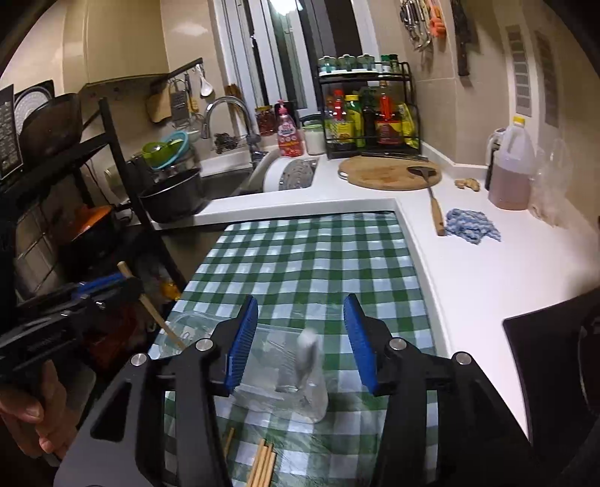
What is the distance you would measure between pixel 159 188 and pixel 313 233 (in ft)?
1.888

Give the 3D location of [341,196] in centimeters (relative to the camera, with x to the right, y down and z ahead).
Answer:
(11.1, -12.8, 59.2)

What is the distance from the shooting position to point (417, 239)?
1.289 feet

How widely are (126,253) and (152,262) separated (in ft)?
0.643

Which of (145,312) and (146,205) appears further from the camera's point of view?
(145,312)

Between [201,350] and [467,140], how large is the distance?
0.761m

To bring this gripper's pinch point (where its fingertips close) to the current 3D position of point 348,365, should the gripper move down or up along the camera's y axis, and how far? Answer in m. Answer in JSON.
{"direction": "down", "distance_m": 0.129}

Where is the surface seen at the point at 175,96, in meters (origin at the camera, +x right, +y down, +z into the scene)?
(-0.680, -0.815, 0.931)

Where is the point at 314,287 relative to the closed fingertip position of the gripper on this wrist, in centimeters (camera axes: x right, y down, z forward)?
(2.6, 4.0, 28.6)

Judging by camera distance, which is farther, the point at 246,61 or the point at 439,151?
the point at 246,61

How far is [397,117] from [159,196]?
2.972ft

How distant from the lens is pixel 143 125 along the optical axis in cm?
96.5

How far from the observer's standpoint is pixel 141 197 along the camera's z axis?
0.579m

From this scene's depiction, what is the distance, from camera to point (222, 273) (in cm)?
49.8

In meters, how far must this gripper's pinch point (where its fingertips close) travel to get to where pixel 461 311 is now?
0.257

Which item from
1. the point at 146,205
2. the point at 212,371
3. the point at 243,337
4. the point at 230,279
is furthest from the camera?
the point at 146,205

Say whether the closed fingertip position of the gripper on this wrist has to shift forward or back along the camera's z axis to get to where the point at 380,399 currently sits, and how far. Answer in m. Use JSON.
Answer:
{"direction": "forward", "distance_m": 0.103}

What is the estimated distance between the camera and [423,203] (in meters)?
0.499

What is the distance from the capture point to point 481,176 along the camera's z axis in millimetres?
527

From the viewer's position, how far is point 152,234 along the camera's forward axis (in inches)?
28.49

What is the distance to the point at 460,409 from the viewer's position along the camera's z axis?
46 mm

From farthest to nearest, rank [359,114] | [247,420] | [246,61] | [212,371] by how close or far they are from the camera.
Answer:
[246,61]
[359,114]
[247,420]
[212,371]

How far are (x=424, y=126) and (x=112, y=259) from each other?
48.64 inches

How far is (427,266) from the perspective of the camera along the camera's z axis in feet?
1.091

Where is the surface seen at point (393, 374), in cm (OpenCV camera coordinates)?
(3.3, 4.6, 6.8)

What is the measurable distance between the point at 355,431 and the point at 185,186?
27.54 inches
